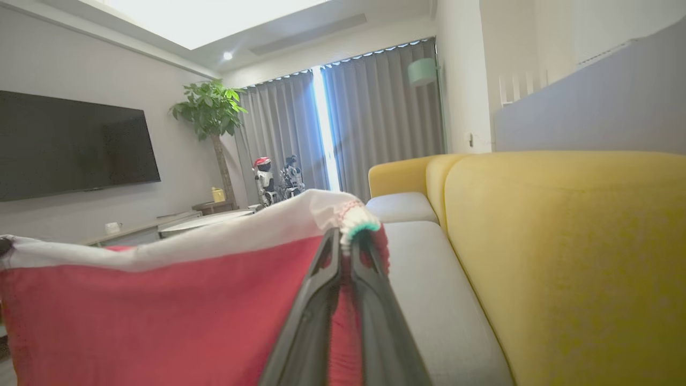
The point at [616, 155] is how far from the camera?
39.4 centimeters.
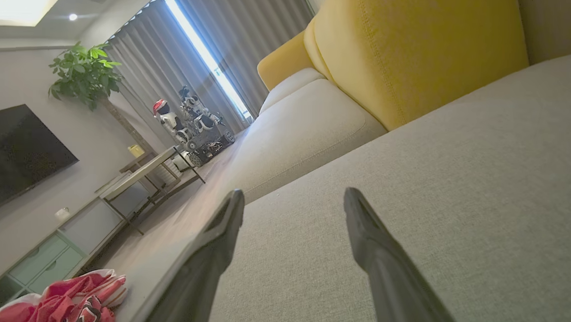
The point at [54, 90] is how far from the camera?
279.2 centimeters.
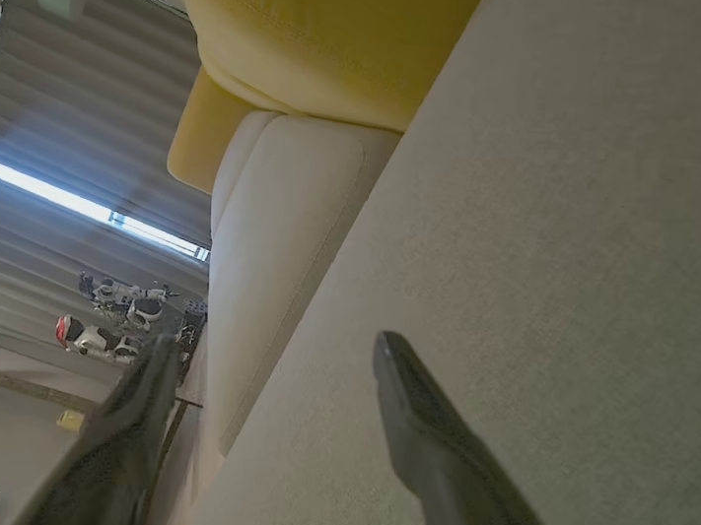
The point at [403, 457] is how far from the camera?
8.6 centimeters.
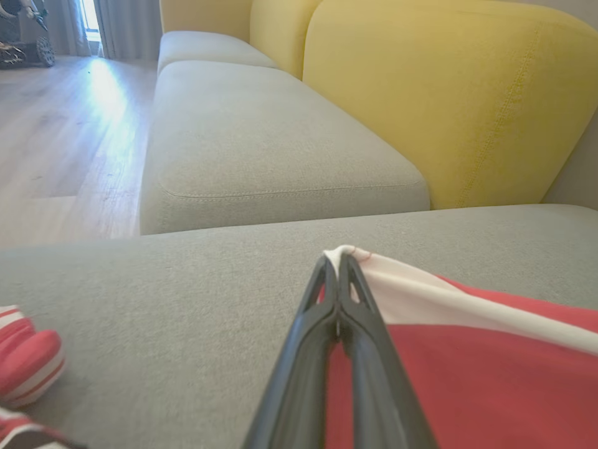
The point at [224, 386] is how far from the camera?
20.2 centimeters.
